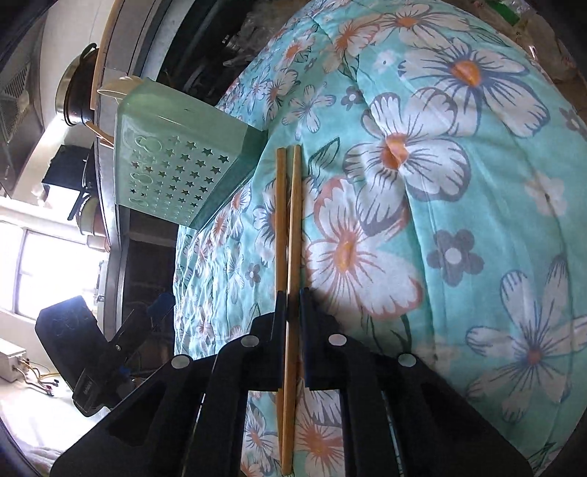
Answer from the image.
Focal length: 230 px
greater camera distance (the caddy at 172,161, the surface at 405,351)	caddy at 172,161
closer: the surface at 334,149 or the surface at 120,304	surface at 334,149
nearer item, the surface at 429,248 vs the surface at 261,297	surface at 429,248
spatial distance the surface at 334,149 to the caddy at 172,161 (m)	0.16
